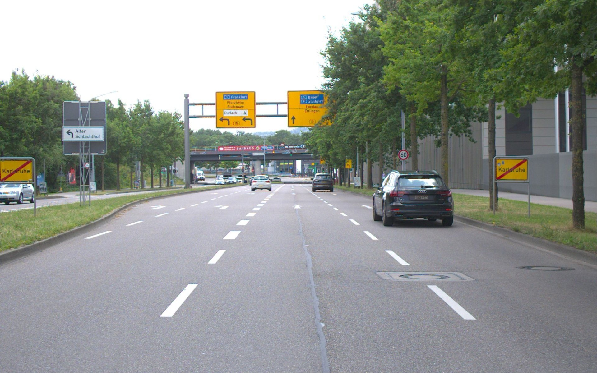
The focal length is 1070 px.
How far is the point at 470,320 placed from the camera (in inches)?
412

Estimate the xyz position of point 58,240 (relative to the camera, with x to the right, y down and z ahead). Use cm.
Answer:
(-444, 107, 1988)

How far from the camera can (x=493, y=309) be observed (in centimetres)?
1117

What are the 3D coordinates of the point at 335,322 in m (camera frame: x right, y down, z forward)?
(0.38, 1.34, 10.29)

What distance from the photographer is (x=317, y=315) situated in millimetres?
10679

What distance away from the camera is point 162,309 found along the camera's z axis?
1111 centimetres

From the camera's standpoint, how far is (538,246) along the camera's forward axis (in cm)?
2020

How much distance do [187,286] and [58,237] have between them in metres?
7.66

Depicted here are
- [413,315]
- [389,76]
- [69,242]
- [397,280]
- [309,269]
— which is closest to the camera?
[413,315]

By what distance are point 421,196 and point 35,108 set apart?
5286 centimetres

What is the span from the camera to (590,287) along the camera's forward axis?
1337 centimetres

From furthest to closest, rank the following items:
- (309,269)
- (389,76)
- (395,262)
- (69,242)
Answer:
(389,76) > (69,242) > (395,262) > (309,269)

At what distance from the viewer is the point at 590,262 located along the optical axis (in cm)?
1702

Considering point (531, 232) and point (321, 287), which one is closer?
point (321, 287)

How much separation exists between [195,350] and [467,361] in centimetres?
219

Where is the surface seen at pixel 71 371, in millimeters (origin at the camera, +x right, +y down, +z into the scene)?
(-1632, 1363, 7732)

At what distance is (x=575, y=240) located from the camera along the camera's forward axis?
63.3ft

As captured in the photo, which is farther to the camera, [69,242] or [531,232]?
[531,232]

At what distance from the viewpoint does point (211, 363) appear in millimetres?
8179

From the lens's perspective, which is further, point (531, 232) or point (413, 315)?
point (531, 232)

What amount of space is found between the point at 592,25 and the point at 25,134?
55760 millimetres

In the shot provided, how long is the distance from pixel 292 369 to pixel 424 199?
18.2 metres

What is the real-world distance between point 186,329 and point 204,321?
542mm
